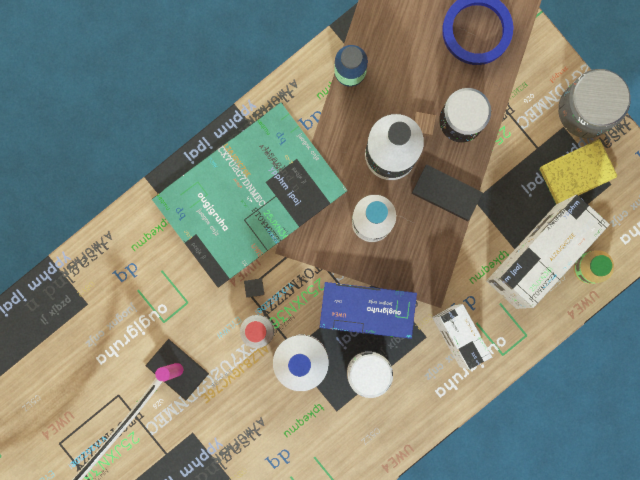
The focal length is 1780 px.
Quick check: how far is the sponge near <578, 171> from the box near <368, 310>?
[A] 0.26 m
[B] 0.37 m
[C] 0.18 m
B
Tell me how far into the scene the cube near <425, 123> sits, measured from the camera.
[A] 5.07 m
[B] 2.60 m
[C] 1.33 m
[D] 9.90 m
B
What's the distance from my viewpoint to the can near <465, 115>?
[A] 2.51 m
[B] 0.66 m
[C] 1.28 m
A
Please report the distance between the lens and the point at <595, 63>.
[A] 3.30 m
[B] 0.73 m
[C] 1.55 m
A
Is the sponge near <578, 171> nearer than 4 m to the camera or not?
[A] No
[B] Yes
B
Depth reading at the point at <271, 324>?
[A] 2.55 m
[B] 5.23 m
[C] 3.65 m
A
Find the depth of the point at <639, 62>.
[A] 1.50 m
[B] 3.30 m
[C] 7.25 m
B
